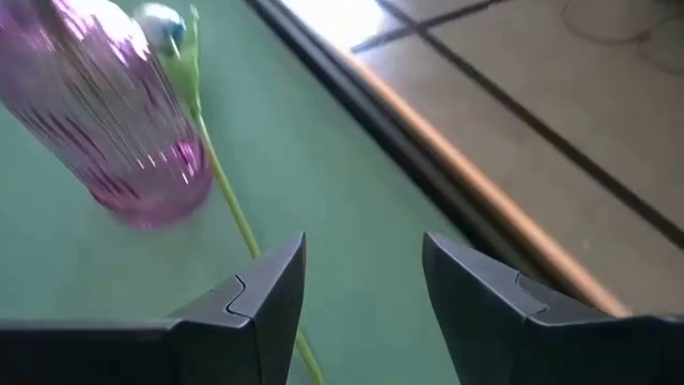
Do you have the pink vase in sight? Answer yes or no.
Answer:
yes
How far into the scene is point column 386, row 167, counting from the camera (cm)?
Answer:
22.2
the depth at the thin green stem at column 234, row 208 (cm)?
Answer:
20.5
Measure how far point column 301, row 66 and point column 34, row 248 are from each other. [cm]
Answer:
21.0
